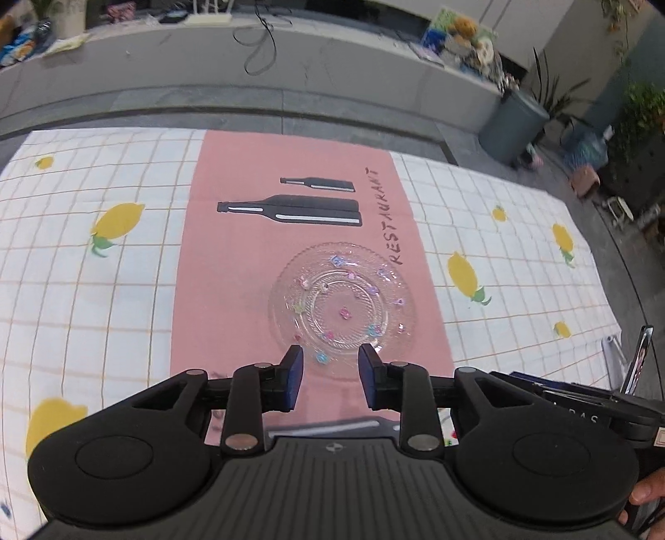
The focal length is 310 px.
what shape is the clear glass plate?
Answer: The clear glass plate is round.
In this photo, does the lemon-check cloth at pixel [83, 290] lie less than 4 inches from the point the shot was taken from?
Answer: No.
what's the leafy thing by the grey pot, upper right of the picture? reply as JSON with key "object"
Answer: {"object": "plant"}
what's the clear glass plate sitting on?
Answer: It is sitting on the pink mat with bottle pictures.
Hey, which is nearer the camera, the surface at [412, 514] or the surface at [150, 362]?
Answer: the surface at [412, 514]
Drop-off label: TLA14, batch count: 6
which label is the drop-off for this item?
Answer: TLA14
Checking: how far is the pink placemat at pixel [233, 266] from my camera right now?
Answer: It's about 11.7 inches away.
